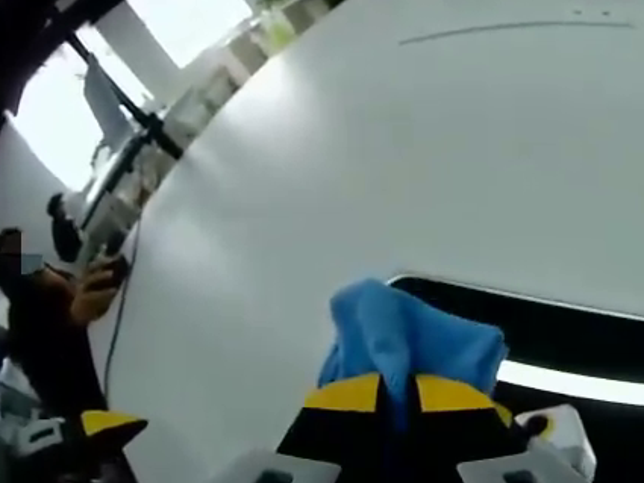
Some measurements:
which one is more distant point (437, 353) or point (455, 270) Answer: point (455, 270)
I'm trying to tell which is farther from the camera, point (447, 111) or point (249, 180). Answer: point (249, 180)
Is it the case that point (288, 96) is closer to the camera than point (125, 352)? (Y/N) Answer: N
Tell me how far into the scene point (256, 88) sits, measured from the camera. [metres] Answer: 0.589
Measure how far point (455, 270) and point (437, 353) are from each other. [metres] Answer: 0.055
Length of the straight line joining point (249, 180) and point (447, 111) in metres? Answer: 0.217
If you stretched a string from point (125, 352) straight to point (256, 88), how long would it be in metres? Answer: 0.524
